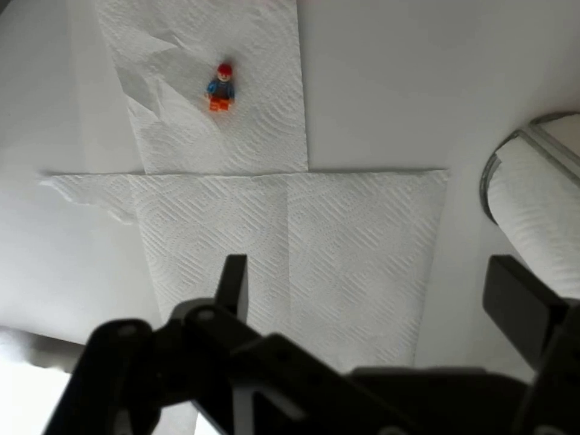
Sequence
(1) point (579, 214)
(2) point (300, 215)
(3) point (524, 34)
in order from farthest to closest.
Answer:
(2) point (300, 215)
(3) point (524, 34)
(1) point (579, 214)

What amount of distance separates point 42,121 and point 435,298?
432 millimetres

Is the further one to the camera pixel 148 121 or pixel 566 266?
pixel 148 121

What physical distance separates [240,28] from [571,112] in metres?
0.283

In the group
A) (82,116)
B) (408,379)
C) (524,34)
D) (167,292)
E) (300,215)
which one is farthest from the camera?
(167,292)

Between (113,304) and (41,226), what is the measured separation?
0.118 m

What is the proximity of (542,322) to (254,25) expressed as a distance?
0.298 metres

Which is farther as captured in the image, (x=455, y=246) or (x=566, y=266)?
(x=455, y=246)

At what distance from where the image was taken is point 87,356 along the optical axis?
9.7cm

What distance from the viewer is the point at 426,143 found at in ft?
1.295

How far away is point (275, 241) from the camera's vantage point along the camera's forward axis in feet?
1.498

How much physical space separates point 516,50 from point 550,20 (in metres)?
0.029

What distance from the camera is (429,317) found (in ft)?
1.670

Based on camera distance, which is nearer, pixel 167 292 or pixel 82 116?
pixel 82 116

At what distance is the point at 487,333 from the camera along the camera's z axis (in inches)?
20.40

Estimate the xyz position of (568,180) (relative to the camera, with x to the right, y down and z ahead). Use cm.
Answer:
(19.3, -2.5, 31.0)

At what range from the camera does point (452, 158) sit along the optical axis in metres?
0.402

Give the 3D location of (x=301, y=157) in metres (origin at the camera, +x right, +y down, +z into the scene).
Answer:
(0.010, -0.054, 0.405)

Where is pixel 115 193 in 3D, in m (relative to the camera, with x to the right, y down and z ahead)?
(-0.170, -0.024, 0.429)

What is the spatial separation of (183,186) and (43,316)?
0.261m

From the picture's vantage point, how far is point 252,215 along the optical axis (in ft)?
1.441

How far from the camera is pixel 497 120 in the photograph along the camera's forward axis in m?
0.381

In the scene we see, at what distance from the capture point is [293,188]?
0.423 meters
